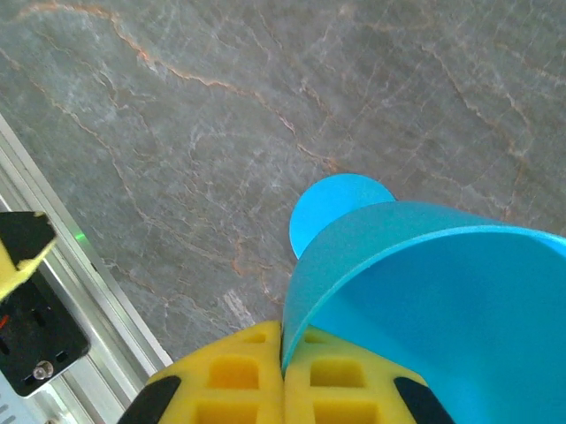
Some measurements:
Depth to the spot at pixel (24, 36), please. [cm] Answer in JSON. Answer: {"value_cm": 26.5}
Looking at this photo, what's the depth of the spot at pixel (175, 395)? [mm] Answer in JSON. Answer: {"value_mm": 58}
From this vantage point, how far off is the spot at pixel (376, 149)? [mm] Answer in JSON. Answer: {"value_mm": 239}
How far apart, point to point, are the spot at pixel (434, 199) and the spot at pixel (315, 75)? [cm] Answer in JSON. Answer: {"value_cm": 11.9}
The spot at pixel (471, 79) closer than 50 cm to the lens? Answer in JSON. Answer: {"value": true}
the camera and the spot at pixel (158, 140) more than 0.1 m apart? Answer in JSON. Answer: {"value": true}
